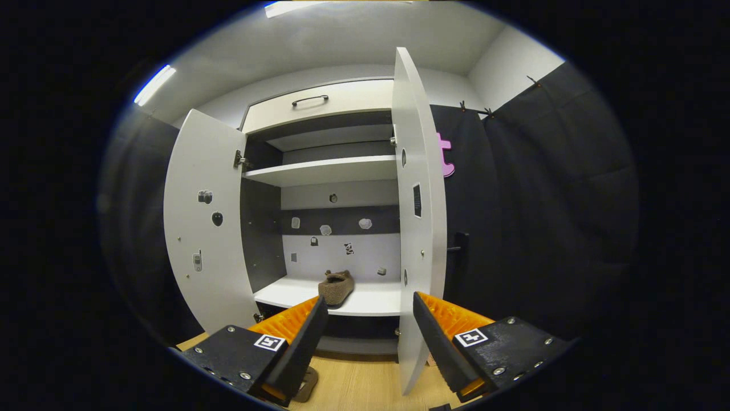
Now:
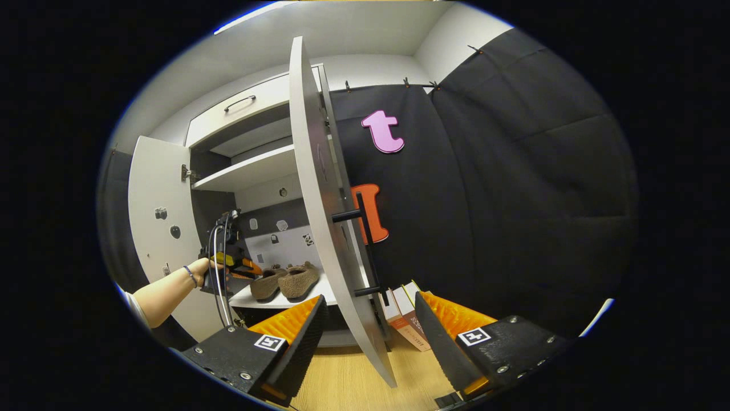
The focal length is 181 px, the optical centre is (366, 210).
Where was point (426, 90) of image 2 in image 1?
[481, 117]
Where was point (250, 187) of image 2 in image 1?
[298, 186]
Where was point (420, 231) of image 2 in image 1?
[453, 257]
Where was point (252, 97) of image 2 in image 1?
[324, 97]
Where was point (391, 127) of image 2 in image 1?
[445, 151]
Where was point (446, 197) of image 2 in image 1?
[483, 228]
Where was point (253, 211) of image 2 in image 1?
[296, 210]
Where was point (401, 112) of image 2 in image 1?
[455, 137]
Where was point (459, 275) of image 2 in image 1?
[476, 305]
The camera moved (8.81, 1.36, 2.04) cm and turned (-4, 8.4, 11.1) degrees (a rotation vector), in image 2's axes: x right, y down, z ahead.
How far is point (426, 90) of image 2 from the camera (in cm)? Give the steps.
Match in image 1: (481, 117)
Lens distortion: too large to triangulate
Depth by eye ≈ 98.9 cm
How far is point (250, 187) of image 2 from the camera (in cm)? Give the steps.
Match in image 1: (298, 186)
Lens distortion: too large to triangulate
Depth by eye ≈ 66.2 cm
